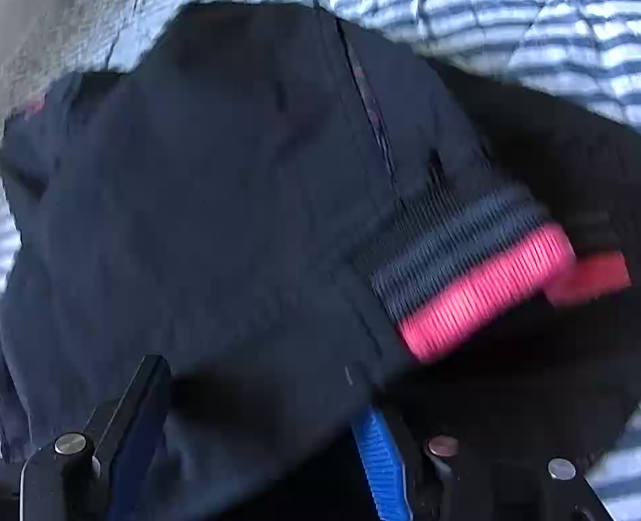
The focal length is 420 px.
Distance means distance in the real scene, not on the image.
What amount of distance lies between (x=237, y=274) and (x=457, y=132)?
7.1 centimetres

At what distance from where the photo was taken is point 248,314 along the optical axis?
0.11 m

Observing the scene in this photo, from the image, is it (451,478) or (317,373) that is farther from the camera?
(317,373)

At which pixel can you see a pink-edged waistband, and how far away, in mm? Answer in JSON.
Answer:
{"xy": [475, 289], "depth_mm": 90}

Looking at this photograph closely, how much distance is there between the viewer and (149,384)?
9.3cm

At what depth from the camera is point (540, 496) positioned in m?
0.06

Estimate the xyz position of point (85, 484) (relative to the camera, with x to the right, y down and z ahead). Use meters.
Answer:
(-0.041, 0.042, 0.060)

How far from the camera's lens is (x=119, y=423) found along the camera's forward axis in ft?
0.25

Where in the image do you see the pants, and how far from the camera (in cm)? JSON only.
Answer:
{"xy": [220, 209], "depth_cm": 12.3}

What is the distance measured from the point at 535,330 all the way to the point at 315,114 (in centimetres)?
10.4

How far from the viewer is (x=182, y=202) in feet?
0.42

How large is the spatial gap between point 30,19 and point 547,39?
101.5 cm

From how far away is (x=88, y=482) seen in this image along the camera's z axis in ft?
0.20

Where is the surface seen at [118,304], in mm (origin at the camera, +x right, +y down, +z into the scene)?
(-68, 15, 129)

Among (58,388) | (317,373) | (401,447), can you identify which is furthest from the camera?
(58,388)

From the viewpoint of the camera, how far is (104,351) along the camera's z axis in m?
0.13

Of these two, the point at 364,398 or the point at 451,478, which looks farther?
the point at 364,398

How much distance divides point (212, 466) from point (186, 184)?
8.8 centimetres

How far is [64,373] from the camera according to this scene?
0.13 meters
